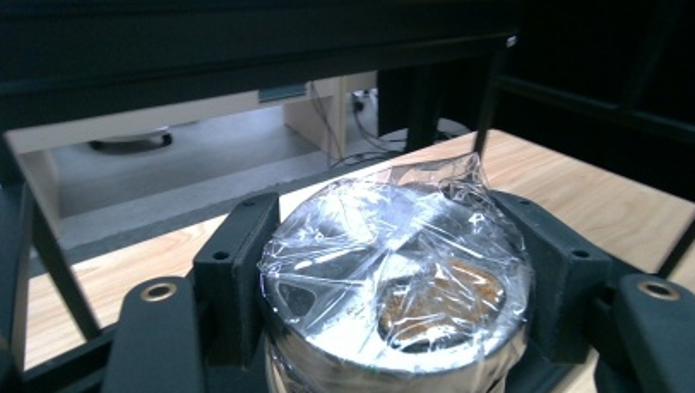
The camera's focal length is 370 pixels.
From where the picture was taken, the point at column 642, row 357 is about 2.1 inches away.
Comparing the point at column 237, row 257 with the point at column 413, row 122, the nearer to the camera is the point at column 237, row 257.
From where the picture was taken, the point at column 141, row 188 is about 66.3 inches away.
